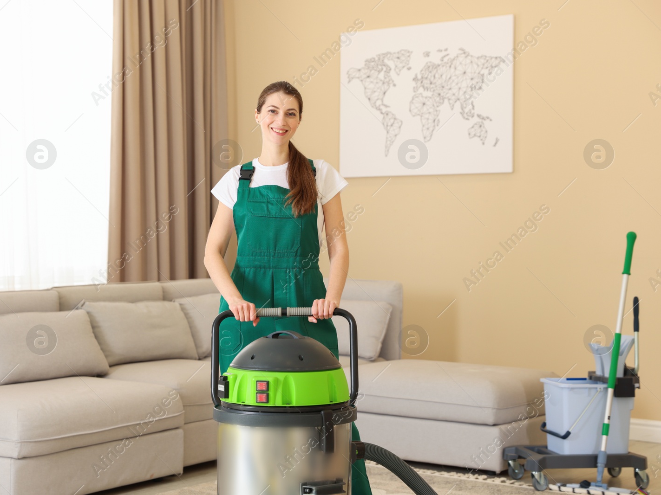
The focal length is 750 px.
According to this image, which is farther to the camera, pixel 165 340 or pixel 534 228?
pixel 534 228

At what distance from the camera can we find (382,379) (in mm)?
3545

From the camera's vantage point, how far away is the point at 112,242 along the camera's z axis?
4.28 m

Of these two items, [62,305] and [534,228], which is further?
[534,228]

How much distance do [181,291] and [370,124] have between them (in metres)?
1.67

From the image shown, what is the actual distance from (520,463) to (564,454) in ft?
0.67

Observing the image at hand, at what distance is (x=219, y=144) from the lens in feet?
16.8

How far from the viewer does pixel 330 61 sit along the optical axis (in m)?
4.98

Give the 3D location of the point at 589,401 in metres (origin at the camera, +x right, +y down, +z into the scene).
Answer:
(1.08, 0.64, 3.13)

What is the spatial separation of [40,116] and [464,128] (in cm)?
243

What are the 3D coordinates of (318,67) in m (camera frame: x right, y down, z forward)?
(-0.08, -1.21, 5.02)

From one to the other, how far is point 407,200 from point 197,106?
59.8 inches

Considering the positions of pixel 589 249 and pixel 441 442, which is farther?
pixel 589 249

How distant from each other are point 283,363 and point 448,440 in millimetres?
2232

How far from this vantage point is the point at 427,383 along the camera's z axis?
3.42m

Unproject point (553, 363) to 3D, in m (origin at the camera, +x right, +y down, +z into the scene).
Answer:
(1.28, 0.67, 4.31)

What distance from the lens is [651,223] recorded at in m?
4.09

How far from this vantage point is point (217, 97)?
515 centimetres

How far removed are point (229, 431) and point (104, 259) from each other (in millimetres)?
3225

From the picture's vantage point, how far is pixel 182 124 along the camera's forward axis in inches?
188

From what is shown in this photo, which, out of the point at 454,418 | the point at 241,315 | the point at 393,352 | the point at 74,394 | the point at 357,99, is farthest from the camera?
the point at 357,99

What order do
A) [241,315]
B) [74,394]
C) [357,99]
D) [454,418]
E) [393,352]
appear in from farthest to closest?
1. [357,99]
2. [393,352]
3. [454,418]
4. [74,394]
5. [241,315]

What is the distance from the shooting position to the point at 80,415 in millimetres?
2693
